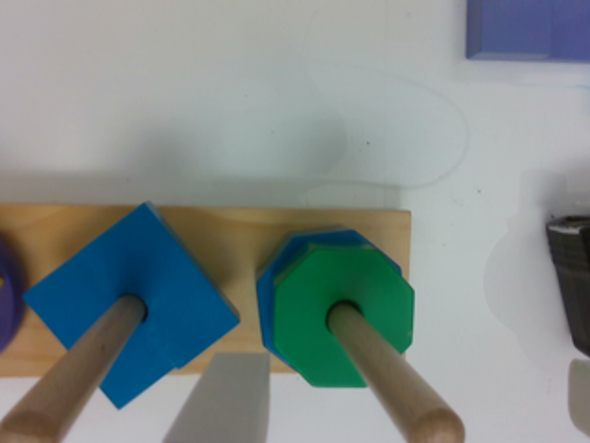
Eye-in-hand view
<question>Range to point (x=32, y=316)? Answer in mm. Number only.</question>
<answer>282</answer>
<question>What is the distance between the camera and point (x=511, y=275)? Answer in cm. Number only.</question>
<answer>32.5</answer>
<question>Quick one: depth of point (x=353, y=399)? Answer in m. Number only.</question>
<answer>0.321</answer>
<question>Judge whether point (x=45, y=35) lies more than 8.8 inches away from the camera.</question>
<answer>yep</answer>
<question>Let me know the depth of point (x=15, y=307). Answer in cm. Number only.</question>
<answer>27.0</answer>
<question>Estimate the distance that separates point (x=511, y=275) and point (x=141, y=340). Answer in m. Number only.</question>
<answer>0.206</answer>
